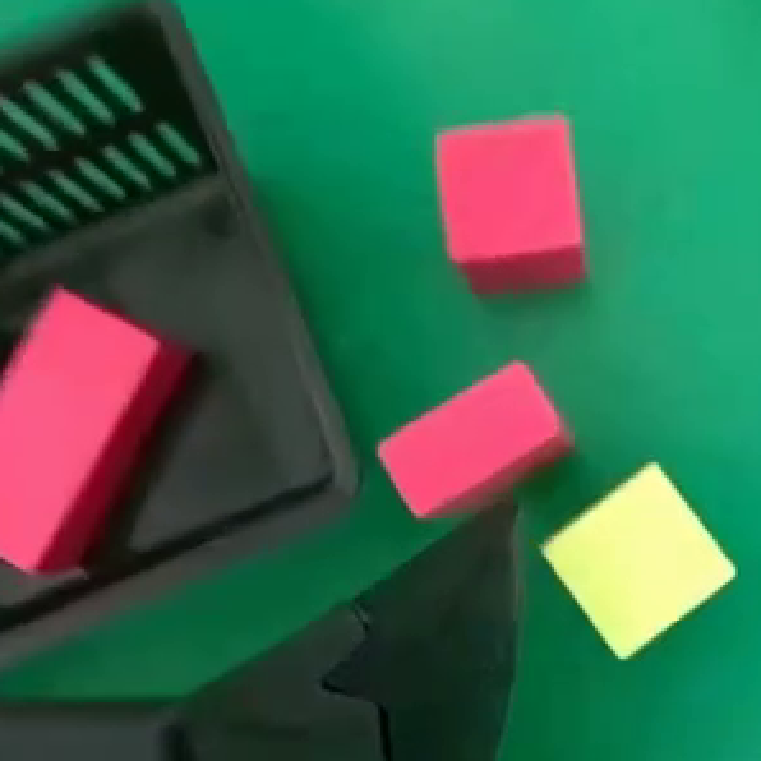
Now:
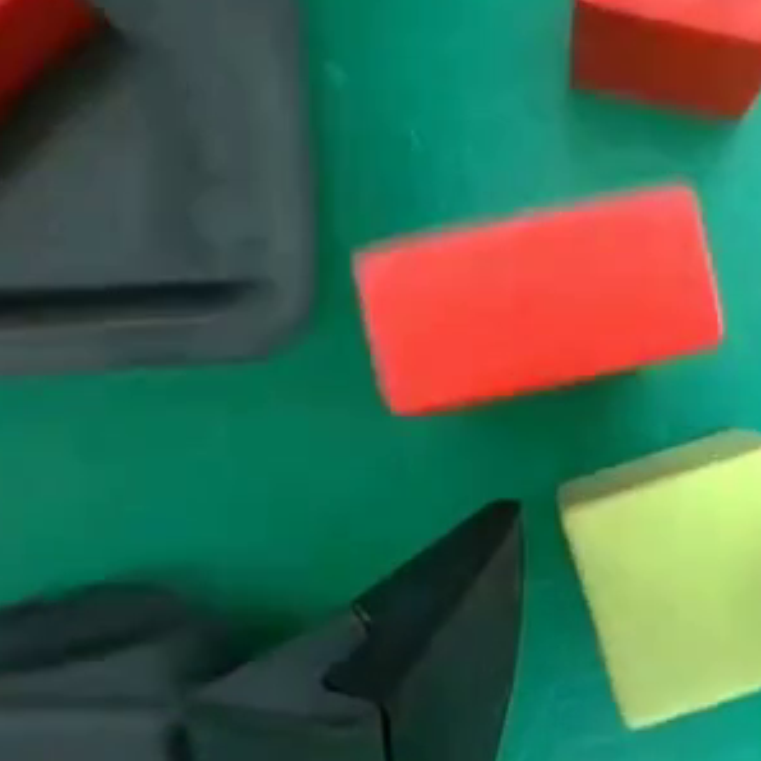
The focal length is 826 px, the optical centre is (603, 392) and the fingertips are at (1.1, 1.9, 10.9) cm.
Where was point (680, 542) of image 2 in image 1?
[614, 541]
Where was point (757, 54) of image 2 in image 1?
[567, 250]
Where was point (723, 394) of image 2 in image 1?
[627, 447]
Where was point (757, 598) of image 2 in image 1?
[670, 556]
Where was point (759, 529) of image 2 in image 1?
[658, 517]
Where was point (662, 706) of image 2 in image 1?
[636, 638]
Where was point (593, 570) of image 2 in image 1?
[565, 574]
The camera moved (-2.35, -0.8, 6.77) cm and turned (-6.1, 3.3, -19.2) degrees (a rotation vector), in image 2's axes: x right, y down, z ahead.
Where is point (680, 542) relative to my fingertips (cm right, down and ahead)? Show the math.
In image 1: (614, 541)
Lens distortion: small
Corrected for the turn = (614, 541) rotated by (6.1, -3.3, 19.2) degrees = (533, 441)
Disparity in x = 533 - 680 = -147 px
Pixels from centre = 533 - 603 = -70 px
Depth = (focal length * move right - pixels from centre * move ahead) / disparity = (826 * (-2.35) - (-70) * 6.77) / (-147) = (-1941.1 - (-473.9)) / (-147) = -1467.2 / (-147) = 10.0 cm
Right of the camera = (x - centre x) * depth / focal length = (680 - 603) * 10.0 / 826 = 0.9 cm
Down from the camera = (y - centre y) * depth / focal length = (542 - 392) * 10.0 / 826 = 1.8 cm
From the fingertips = (right, down, depth) - fingertips = (0.9, 1.8, 10.0) - (1.1, 1.9, 10.9) = (-0.2, -0.1, -0.9) cm
Between the fingers? yes
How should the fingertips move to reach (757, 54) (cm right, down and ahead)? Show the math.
In image 1: (567, 250)
Lens distortion: small
Corrected for the turn = (567, 250) rotated by (6.1, -3.3, 19.2) degrees = (584, 146)
Disparity in x = 584 - 757 = -173 px
Pixels from centre = 584 - 603 = -19 px
Depth = (focal length * move right - pixels from centre * move ahead) / disparity = (826 * (-2.35) - (-19) * 6.77) / (-173) = (-1941.1 - (-128.63)) / (-173) = -1812.47 / (-173) = 10.5 cm
Right of the camera = (x - centre x) * depth / focal length = (757 - 603) * 10.5 / 826 = 2.0 cm
Down from the camera = (y - centre y) * depth / focal length = (54 - 392) * 10.5 / 826 = -4.3 cm
From the fingertips = (right, down, depth) - fingertips = (2.0, -4.3, 10.5) - (1.1, 1.9, 10.9) = (0.9, -6.2, -0.4) cm
Between the fingers? no
